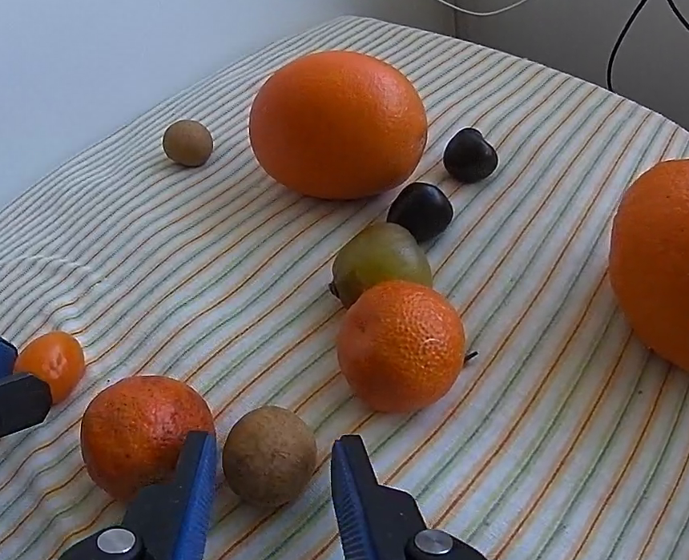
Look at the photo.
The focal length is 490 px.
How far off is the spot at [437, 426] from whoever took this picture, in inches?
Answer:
Approx. 5.5 inches.
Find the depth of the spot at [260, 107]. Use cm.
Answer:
Approx. 19.8 centimetres.
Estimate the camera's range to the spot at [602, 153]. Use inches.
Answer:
Approx. 8.6 inches.
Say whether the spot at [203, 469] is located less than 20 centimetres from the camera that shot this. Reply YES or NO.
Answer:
YES.
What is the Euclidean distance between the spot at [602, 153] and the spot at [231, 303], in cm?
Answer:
Approx. 19.1 centimetres.
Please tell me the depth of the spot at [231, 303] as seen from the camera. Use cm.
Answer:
Approx. 18.3 centimetres.
